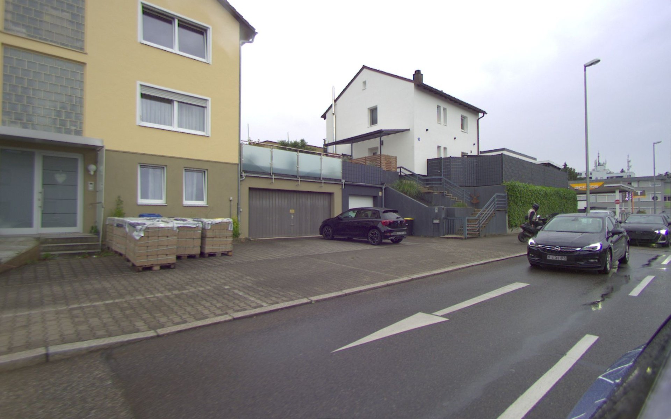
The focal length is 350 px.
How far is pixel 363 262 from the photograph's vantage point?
369 inches

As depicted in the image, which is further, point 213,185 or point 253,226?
point 253,226

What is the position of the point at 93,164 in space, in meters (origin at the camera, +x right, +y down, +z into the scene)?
(-7.41, -1.22, 10.81)

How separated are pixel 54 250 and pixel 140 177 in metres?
4.18

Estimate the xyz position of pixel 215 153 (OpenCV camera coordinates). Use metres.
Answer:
(-4.55, -1.99, 13.68)

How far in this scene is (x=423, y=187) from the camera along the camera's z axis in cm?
2139

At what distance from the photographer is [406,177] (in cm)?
2049

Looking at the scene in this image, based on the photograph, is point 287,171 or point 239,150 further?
point 287,171

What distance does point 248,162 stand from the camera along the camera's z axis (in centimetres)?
1462

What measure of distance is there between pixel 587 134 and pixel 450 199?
958 cm

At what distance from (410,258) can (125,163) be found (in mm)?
9712

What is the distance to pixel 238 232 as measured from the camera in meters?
13.8

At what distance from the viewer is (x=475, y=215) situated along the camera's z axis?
20.2 m

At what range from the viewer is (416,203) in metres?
19.0

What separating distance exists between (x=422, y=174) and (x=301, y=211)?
10.1 meters

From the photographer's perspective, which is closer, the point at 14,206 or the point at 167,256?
the point at 167,256

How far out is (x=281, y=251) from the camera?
35.6 feet

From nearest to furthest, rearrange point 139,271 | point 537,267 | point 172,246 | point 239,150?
1. point 139,271
2. point 172,246
3. point 537,267
4. point 239,150

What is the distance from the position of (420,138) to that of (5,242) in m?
20.7

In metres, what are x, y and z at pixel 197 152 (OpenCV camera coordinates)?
(-5.09, -1.93, 13.19)

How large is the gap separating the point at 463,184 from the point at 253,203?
14.0 m

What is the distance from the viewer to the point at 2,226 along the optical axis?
380 inches

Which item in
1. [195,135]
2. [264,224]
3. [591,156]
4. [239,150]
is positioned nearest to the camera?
[195,135]
